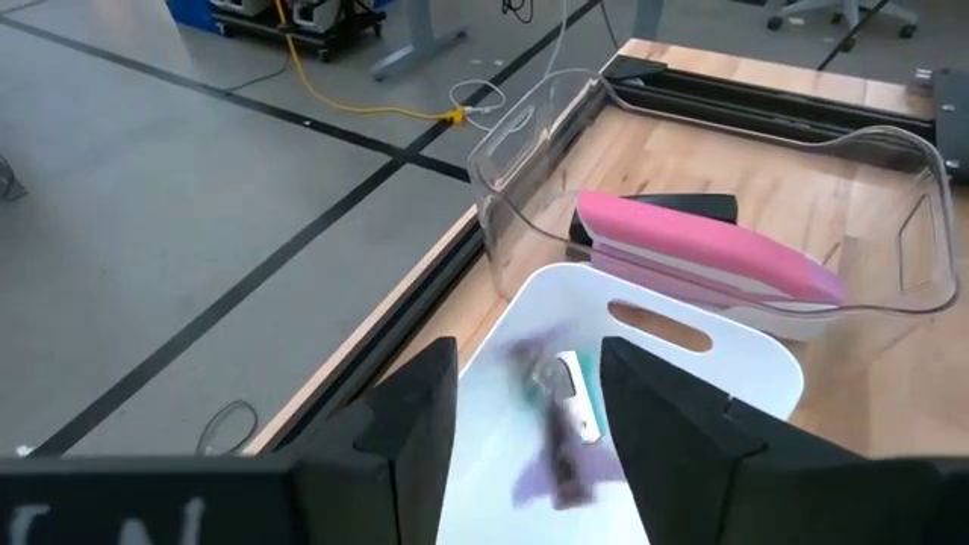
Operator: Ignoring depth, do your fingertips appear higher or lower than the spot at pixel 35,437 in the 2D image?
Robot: Higher
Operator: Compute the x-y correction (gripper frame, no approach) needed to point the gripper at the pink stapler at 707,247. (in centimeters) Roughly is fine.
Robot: Right 12cm / down 3cm
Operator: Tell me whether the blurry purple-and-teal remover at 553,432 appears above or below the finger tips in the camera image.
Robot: Below
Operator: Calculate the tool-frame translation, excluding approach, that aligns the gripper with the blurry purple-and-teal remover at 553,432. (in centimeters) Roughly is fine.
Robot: Right 3cm / down 13cm
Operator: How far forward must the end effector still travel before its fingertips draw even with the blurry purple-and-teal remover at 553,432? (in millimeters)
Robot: 141mm
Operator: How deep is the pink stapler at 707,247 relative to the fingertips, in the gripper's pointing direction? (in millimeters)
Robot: 190mm
